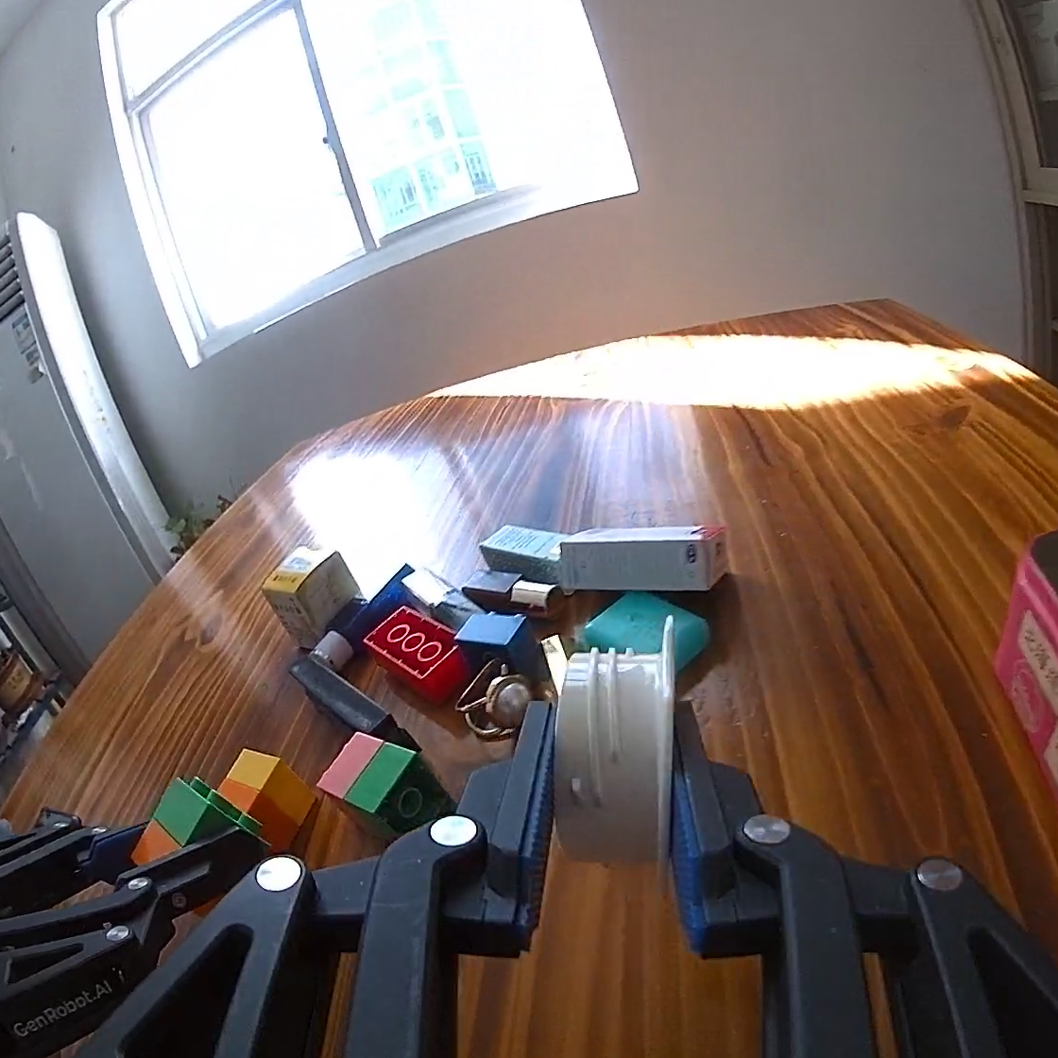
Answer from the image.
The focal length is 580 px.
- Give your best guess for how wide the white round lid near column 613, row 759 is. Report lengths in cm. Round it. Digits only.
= 2
